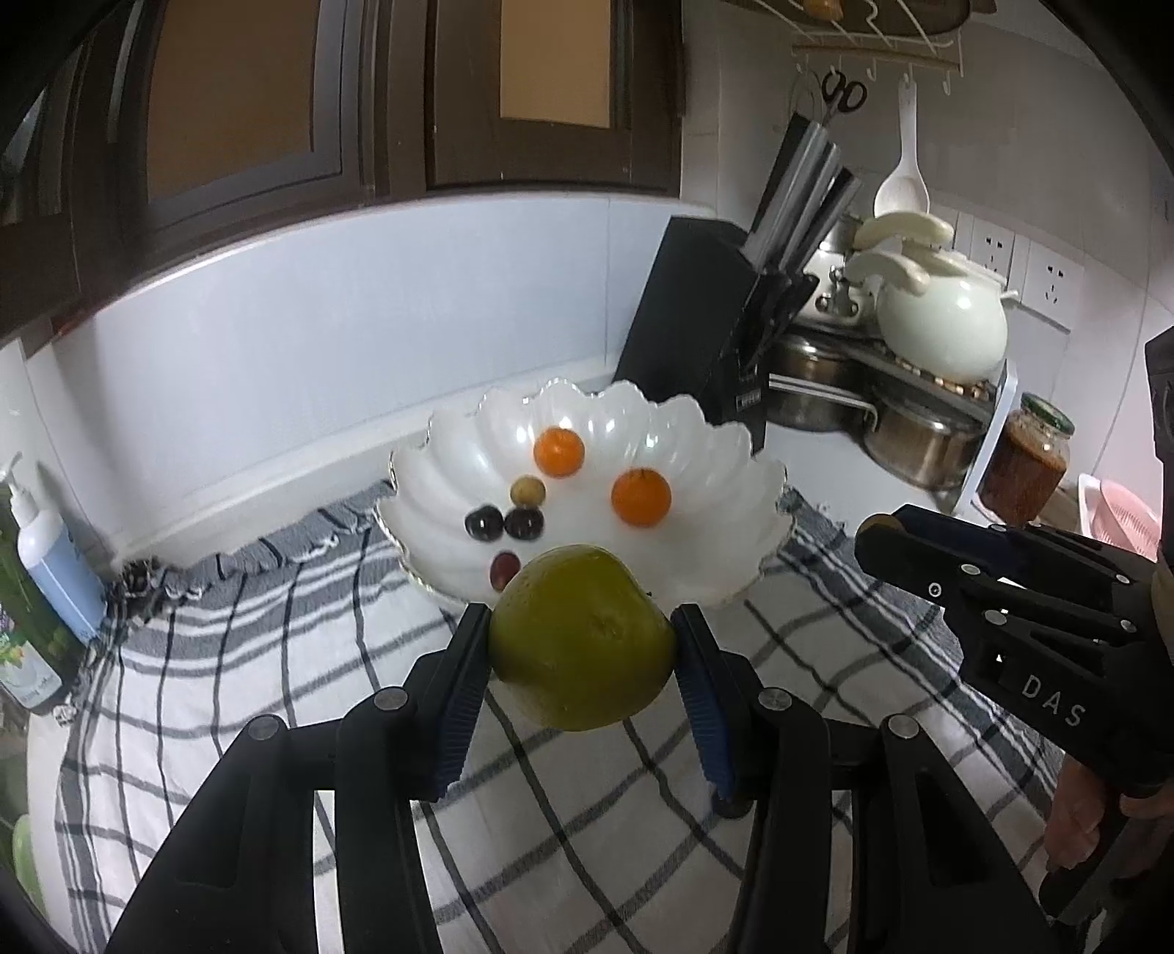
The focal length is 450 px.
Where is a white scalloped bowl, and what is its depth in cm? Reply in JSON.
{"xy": [703, 555], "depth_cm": 31.6}
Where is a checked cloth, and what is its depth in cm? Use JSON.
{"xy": [577, 842], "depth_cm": 17.2}
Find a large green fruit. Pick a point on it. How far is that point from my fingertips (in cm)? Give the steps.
Where the fingertips would meet: pixel (581, 616), depth: about 13.1 cm
Large green fruit: pixel (585, 650), depth: about 9.3 cm
Ahead = object depth - fingertip depth = 9.3 - 13.1 = -3.8 cm
Right of the fingertips: about 0.1 cm
Down from the fingertips: about -0.2 cm
Distance = sqrt(ahead^2 + right^2 + down^2) = sqrt((-3.8)^2 + 0.1^2 + (-0.2)^2) = 3.8 cm
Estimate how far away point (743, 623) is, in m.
0.282
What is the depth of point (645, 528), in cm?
34.7
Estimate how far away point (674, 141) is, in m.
0.468
